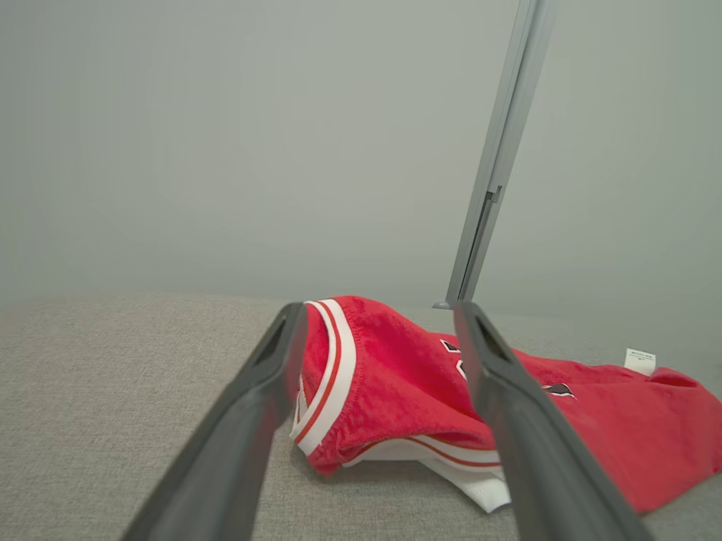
Question: Tell me how far it is between the garment at <623, 427> and the spot at pixel <455, 154>. Roughly is fine.
Answer: 52 cm

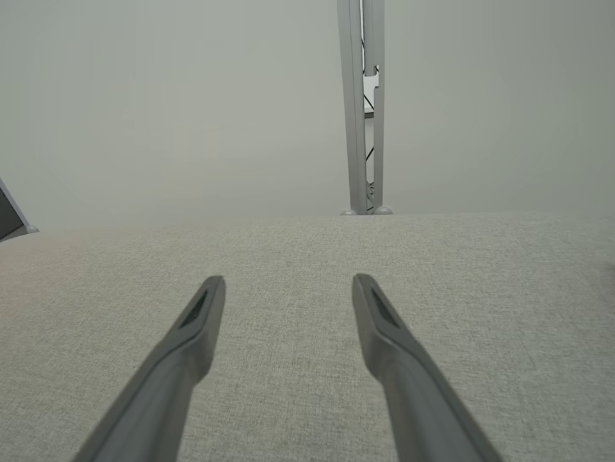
Question: Tell me how far it is between the spot at pixel <441, 138> and the metal post at <357, 110>. Roughly is fine.
Answer: 16 cm

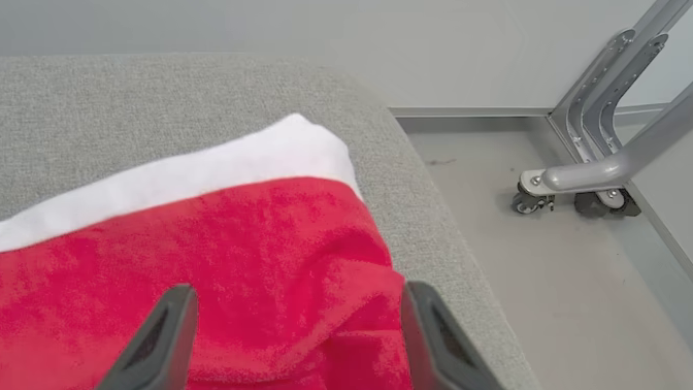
Question: Tell me how far it is between the spot at pixel <293, 8> and the red cloth at <44, 336>. Roughly is fine.
Answer: 52 cm

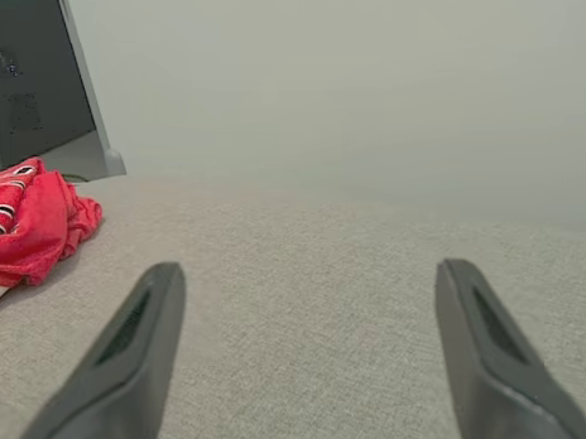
Question: Tell me how far it is between the spot at pixel <253, 8> and the spot at pixel <116, 347>. Roughly is fine.
Answer: 75 cm

